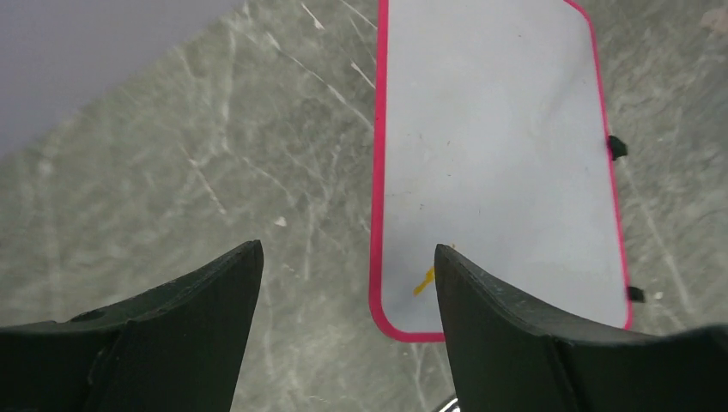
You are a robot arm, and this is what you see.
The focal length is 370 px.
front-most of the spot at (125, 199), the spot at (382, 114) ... the spot at (382, 114)
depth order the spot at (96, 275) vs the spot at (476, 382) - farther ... the spot at (96, 275)
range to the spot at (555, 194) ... 31.9 cm
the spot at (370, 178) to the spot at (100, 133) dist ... 33.2 cm
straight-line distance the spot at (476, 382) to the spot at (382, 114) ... 18.2 cm
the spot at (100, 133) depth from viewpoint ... 44.4 cm
